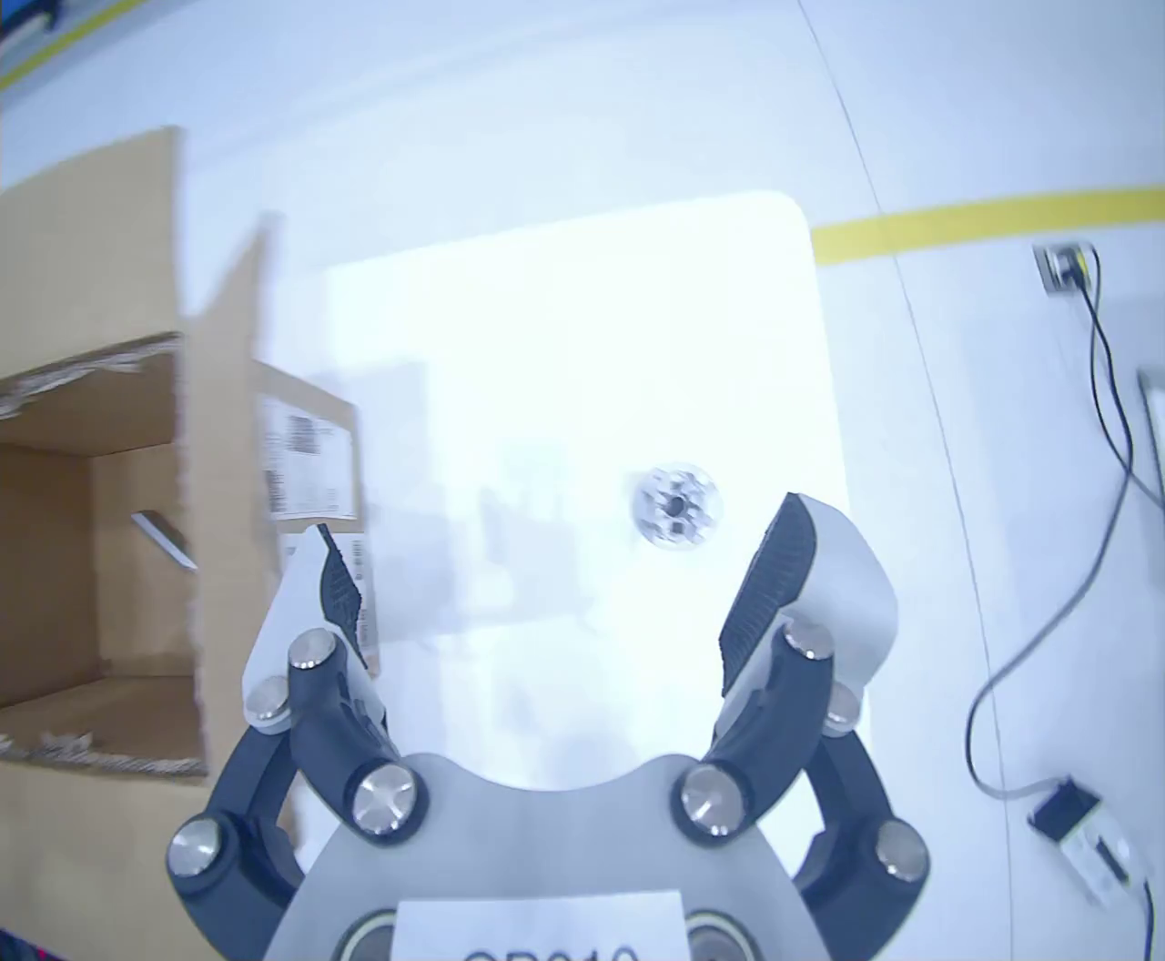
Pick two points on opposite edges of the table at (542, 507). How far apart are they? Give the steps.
Real size ≈ 39.0 cm
Opposite edges: (371, 538), (842, 454)
Size in the image = √((842 − 371)² + (538 − 454)²) = 478 px
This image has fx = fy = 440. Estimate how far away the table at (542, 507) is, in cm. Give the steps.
Depth = focal length × real size / size in the image = 440 × 39.0 / 478 = 35.9 cm
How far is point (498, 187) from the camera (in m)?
1.04
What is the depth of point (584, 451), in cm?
36.1
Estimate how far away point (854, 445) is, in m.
0.83
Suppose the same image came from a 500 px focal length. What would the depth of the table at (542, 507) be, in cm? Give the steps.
Depth = focal length × real size / size in the image = 500 × 39.0 / 478 = 40.8 cm
